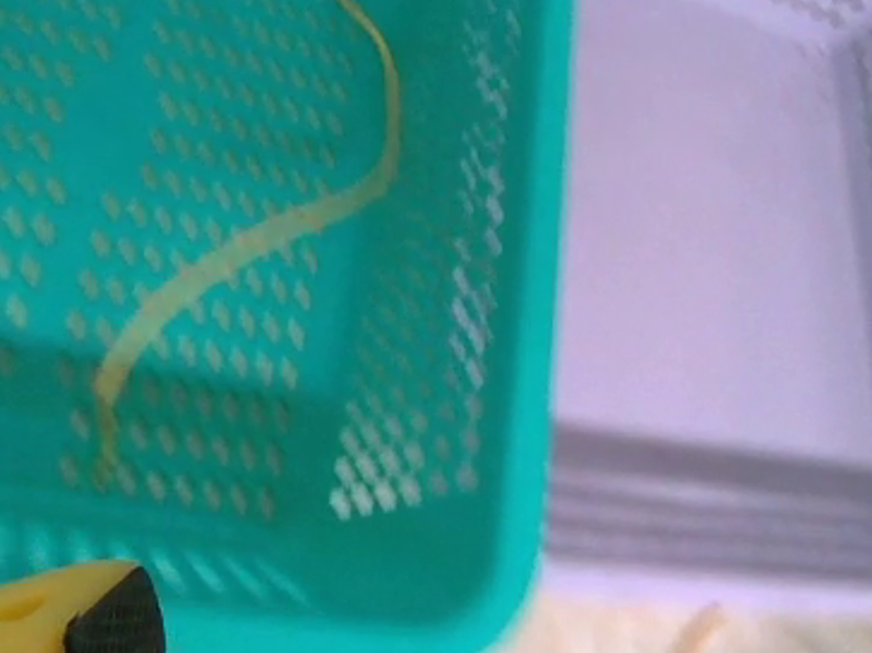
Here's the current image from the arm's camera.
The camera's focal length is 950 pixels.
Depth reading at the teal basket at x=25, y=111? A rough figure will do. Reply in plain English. The camera is 13 inches from the teal basket at x=25, y=111.
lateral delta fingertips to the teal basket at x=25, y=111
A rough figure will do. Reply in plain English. 7 inches left.
